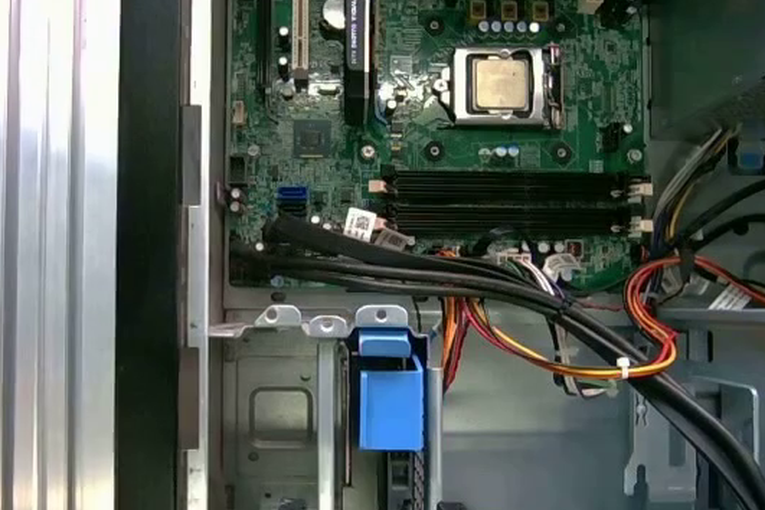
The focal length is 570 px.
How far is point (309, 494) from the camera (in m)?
0.338
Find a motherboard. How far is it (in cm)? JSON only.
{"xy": [434, 95], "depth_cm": 33.2}
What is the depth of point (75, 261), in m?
0.344
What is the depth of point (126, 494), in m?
0.169
